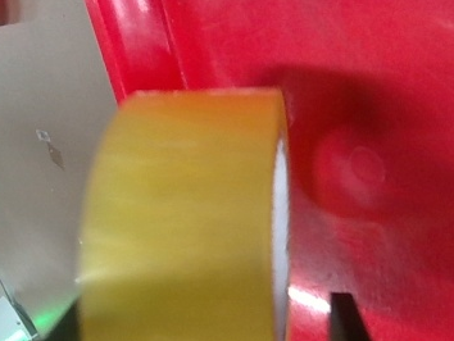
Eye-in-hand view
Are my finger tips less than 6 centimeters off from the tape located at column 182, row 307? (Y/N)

Y

